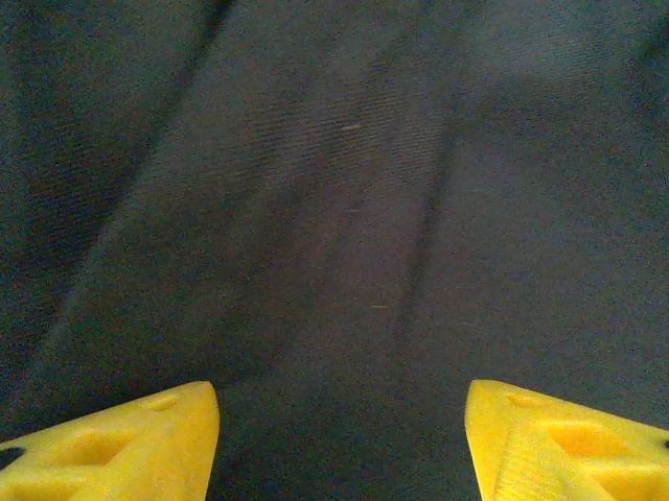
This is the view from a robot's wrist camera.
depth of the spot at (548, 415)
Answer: Approximately 71 mm.
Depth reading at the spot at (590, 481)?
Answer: Approximately 54 mm.
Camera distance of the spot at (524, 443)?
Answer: Approximately 66 mm.
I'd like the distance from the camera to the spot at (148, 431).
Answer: Approximately 69 mm.
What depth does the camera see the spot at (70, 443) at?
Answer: Approximately 67 mm.
